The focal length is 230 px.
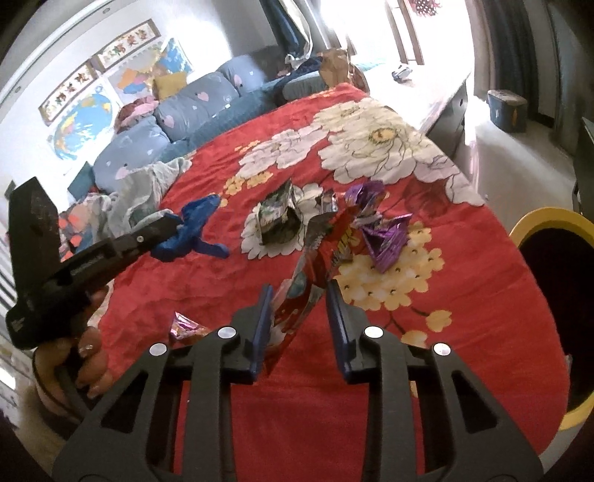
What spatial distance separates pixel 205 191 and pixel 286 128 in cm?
20.8

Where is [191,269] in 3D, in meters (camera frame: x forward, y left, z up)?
(0.249, 0.124, -0.040)

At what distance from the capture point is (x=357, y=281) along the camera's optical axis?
0.16 metres

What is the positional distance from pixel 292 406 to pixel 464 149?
1.47m

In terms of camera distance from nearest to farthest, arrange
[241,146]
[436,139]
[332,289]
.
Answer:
[332,289], [241,146], [436,139]

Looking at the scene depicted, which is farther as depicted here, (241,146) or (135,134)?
(135,134)

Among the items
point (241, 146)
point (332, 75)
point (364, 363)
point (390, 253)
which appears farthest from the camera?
point (332, 75)

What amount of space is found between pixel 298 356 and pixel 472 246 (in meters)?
0.15

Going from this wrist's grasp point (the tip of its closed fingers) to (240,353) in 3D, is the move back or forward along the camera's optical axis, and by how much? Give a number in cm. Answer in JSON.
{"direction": "back", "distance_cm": 5.9}

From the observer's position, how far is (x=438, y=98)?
2.132ft

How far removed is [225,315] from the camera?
0.615 ft

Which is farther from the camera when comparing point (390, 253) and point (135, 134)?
point (135, 134)

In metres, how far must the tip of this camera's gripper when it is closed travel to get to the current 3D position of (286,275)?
0.06

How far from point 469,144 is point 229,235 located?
1.47 m

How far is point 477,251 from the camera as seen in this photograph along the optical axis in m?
0.13

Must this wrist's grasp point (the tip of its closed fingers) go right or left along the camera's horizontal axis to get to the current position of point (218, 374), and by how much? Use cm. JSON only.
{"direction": "left", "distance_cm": 2.5}

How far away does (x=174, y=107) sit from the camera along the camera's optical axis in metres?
1.97

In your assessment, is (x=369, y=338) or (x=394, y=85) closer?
(x=369, y=338)

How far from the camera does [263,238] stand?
0.737ft

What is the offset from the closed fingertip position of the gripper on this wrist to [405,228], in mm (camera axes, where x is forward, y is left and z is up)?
(37, -84, 42)

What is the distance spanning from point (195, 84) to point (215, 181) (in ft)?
8.55

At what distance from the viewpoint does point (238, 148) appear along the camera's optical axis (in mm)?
464

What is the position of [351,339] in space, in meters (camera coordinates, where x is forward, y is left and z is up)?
(0.076, -0.020, -0.038)

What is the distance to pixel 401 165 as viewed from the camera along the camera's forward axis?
21.8 cm

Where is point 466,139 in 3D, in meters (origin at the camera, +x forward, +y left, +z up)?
(1.051, -1.066, 0.606)

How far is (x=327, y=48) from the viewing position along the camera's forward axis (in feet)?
6.52

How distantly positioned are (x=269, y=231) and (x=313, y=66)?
87.45 inches
